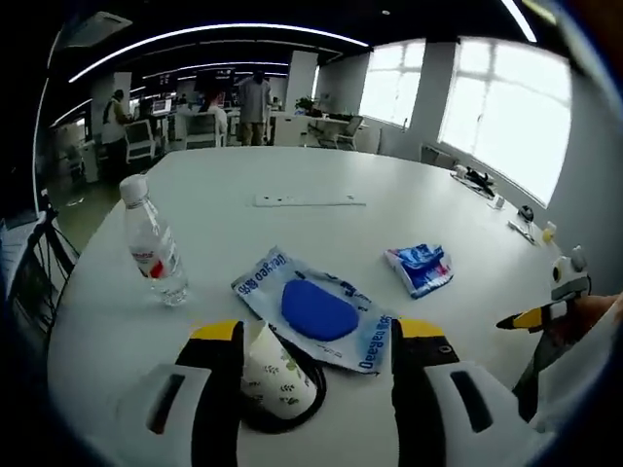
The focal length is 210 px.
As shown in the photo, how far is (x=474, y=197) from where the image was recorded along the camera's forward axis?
2.938 feet

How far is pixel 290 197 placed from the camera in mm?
514

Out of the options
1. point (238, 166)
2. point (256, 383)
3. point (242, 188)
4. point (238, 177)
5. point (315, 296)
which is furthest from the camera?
point (238, 166)

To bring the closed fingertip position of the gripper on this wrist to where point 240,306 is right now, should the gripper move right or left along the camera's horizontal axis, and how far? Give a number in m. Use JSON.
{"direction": "left", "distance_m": 0.100}

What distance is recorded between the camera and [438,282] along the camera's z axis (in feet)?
1.072

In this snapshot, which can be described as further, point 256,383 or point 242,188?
point 242,188

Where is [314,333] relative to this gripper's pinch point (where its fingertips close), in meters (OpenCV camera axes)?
(-0.001, 0.070, 0.098)

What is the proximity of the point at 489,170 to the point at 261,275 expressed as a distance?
2.589m

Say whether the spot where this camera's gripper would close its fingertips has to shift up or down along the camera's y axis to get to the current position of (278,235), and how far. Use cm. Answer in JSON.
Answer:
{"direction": "up", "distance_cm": 4.2}

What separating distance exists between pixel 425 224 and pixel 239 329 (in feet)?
1.790

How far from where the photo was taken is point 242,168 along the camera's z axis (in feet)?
2.122

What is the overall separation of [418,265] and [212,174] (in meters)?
0.625

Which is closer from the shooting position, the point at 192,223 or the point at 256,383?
the point at 256,383

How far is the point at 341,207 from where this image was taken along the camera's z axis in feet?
1.669

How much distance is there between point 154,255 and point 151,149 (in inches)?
107.96

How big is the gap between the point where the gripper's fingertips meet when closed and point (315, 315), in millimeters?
131

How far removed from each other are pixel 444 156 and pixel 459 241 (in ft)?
6.741

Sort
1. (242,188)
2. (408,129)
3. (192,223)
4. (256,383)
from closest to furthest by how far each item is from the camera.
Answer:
(256,383) < (192,223) < (242,188) < (408,129)

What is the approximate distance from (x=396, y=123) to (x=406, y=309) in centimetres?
374.9

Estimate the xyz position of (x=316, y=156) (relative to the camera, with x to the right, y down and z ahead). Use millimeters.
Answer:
(-5, -339, 879)

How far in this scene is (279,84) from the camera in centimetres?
486.7

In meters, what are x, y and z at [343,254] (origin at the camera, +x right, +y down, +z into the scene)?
(0.045, 0.041, 0.366)

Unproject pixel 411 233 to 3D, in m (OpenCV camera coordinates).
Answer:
(0.225, 0.006, 0.461)

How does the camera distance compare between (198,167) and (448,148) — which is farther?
(448,148)

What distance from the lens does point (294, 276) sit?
294 mm

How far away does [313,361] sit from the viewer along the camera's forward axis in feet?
0.640

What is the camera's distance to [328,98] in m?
5.298
